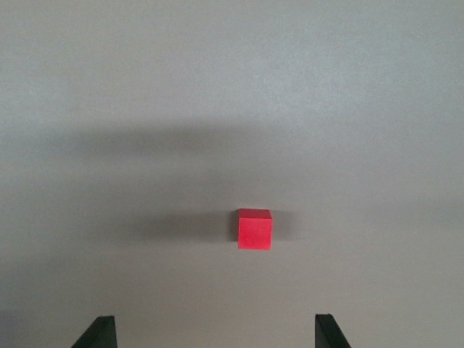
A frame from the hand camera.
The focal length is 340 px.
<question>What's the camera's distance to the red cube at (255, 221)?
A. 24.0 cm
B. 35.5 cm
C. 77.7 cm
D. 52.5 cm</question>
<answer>B</answer>
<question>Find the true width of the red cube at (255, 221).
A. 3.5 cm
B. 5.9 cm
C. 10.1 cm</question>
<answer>A</answer>
